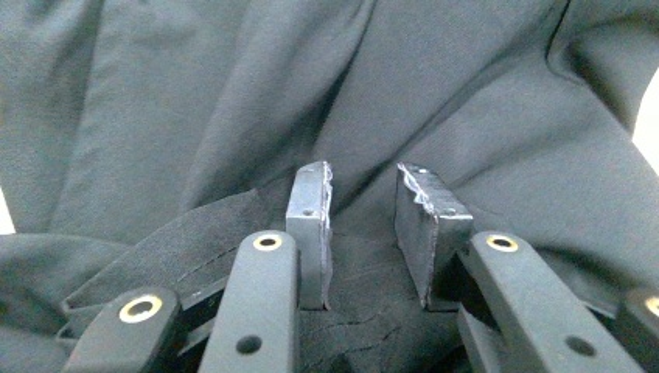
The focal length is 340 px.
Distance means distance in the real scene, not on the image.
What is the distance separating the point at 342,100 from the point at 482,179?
7.3cm

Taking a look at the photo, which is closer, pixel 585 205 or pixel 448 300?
pixel 448 300

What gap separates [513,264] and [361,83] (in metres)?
0.109

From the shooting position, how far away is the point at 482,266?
0.069m

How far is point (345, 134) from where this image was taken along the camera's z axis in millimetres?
152

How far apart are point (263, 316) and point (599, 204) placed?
0.151m

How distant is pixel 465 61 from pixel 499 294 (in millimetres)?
115

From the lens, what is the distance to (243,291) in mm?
60

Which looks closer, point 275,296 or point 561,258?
point 275,296

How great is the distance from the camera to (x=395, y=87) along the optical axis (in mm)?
152

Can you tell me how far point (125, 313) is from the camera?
0.189ft

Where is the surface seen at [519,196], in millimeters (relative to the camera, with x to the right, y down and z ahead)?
(85, 4, 149)

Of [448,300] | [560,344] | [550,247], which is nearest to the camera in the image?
[560,344]

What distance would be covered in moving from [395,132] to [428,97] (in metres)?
0.022

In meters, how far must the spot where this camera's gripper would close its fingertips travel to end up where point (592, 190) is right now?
0.106

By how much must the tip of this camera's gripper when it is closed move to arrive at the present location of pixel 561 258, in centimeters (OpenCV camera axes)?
(8.7, 2.8, 2.8)

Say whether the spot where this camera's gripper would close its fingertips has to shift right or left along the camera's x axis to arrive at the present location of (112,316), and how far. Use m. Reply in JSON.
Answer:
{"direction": "left", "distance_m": 0.047}

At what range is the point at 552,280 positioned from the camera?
0.062 m

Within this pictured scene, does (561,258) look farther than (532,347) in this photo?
Yes

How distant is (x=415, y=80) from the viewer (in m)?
0.150

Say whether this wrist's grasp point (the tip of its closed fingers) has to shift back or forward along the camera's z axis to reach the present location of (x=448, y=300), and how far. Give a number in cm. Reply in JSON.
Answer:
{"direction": "back", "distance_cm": 2.5}

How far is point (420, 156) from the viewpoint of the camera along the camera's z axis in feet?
0.500

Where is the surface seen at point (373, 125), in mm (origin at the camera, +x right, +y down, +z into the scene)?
(20, -28, 151)

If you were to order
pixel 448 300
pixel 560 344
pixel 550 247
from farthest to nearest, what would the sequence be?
1. pixel 550 247
2. pixel 448 300
3. pixel 560 344

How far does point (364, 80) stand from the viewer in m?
0.153

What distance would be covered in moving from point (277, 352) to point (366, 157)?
0.107 meters

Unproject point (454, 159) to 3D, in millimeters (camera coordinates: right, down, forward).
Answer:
(56, -12, 151)
